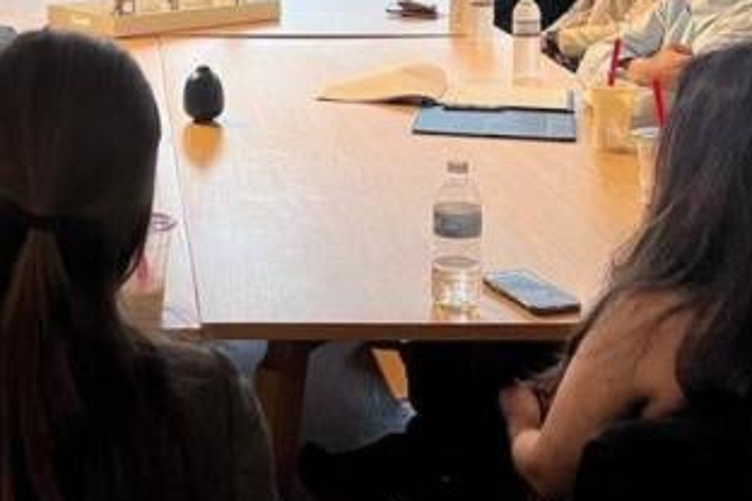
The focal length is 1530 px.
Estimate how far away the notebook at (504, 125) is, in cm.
316.4
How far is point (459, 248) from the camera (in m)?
2.158
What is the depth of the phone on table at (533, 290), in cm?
211.9
